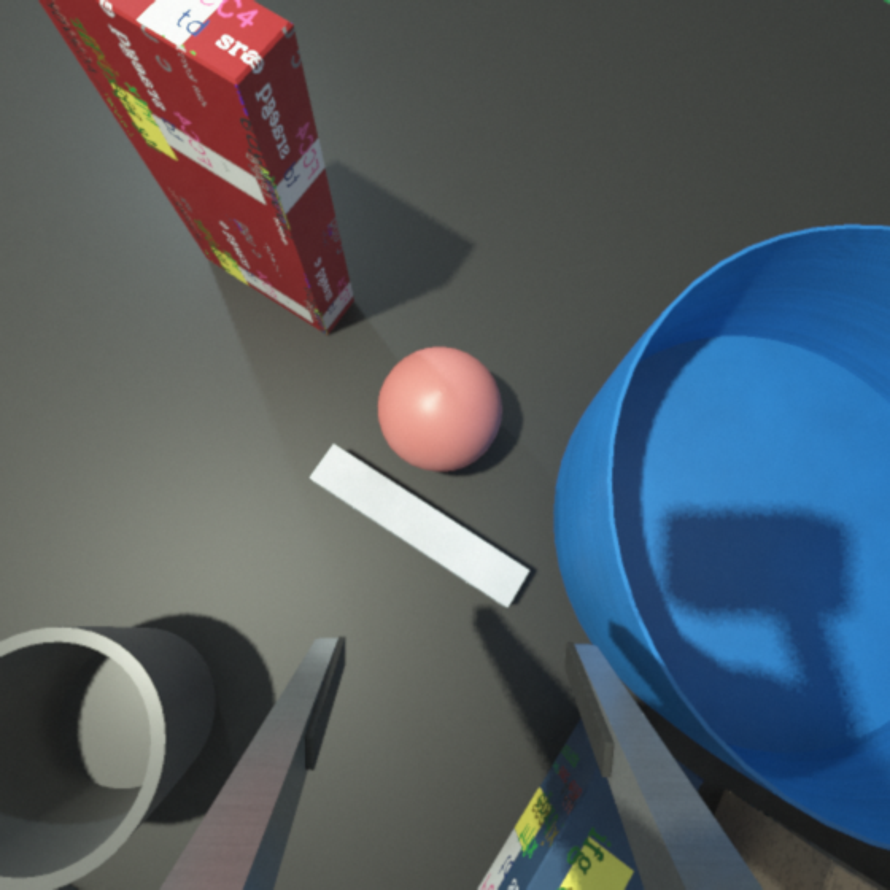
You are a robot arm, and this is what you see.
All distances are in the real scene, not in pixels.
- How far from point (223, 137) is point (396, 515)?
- 15.8 cm.
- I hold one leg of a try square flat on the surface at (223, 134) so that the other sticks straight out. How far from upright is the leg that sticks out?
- 90 deg.
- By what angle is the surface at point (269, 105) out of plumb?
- 0 deg.
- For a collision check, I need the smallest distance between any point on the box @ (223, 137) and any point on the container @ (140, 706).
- 15.4 cm.
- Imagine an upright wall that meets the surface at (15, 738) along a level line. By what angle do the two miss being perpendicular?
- 85 deg.
